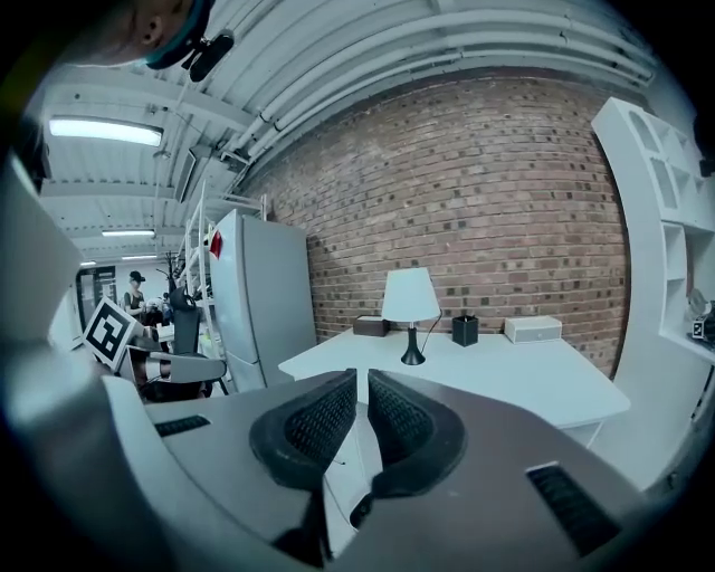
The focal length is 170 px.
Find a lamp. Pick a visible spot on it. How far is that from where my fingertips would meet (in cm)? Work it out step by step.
Where the fingertips would meet: at (348, 365), depth ≈ 10.7 cm
Lamp: at (410, 301), depth ≈ 53.7 cm
Ahead = object depth − fingertip depth = 53.7 − 10.7 = 43.0 cm
Right of the fingertips ≈ 17.5 cm
Down from the fingertips ≈ -0.6 cm
Total distance = √(ahead² + right² + down²) = √(43.0² + 17.5² + (-0.6)²) = 46.4 cm
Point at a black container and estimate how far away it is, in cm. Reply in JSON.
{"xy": [465, 326], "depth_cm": 65.4}
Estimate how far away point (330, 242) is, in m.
1.205
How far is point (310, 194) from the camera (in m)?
1.268
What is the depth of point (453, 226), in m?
0.801
